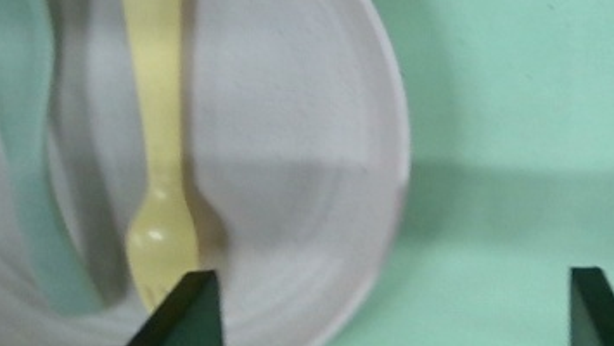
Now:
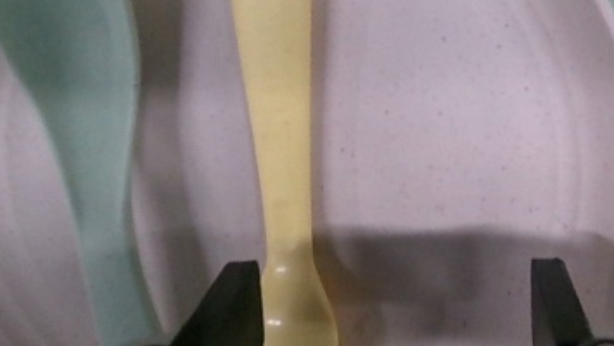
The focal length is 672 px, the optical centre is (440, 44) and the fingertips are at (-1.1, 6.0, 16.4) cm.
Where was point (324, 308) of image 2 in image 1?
[189, 224]
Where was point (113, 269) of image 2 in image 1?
[31, 188]
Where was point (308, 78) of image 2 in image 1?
[177, 57]
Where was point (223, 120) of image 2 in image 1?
[117, 83]
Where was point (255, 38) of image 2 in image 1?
[137, 28]
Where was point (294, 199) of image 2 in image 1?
[168, 145]
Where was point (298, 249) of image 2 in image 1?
[171, 180]
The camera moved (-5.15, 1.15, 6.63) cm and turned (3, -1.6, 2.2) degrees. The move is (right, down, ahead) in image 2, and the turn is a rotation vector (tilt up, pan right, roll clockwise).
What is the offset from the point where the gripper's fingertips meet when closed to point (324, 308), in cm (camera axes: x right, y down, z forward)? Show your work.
Match in image 1: (189, 224)
Lens distortion: small
Corrected for the turn = (189, 224) rotated by (-3, 1.6, -2.2) degrees = (214, 270)
Shift in x = 214 - 324 = -110 px
Pixels from centre = 214 - 440 = -226 px
Depth = (focal length · move right - pixels from centre · move ahead) / shift = (672 · (-5.15) - (-226) · 6.63) / (-110) = (-3460.8 - (-1498.38)) / (-110) = -1962.42 / (-110) = 17.8 cm
Right of the camera = (x - centre x) · depth / focal length = (324 - 440) · 17.8 / 672 = -3.1 cm
Down from the camera = (y - centre y) · depth / focal length = (308 - 44) · 17.8 / 672 = 7.0 cm
From the fingertips = (right, down, depth) - fingertips = (-3.1, 7.0, 17.8) - (-1.1, 6.0, 16.4) = (-2.0, 1.0, 1.4) cm
Between the fingers? maybe
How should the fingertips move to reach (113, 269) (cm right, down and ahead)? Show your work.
Match in image 1: (31, 188)
Lens distortion: small
Corrected for the turn = (31, 188) rotated by (-3, 1.6, -2.2) degrees = (58, 238)
Shift in x = 58 - 113 = -55 px
Pixels from centre = 58 - 440 = -382 px
Depth = (focal length · move right - pixels from centre · move ahead) / shift = (672 · (-5.15) - (-382) · 6.63) / (-55) = (-3460.8 - (-2532.66)) / (-55) = -928.14 / (-55) = 16.9 cm
Right of the camera = (x - centre x) · depth / focal length = (113 - 440) · 16.9 / 672 = -8.2 cm
Down from the camera = (y - centre y) · depth / focal length = (269 - 44) · 16.9 / 672 = 5.7 cm
From the fingertips = (right, down, depth) - fingertips = (-8.2, 5.7, 16.9) - (-1.1, 6.0, 16.4) = (-7.1, -0.3, 0.5) cm
Between the fingers? no
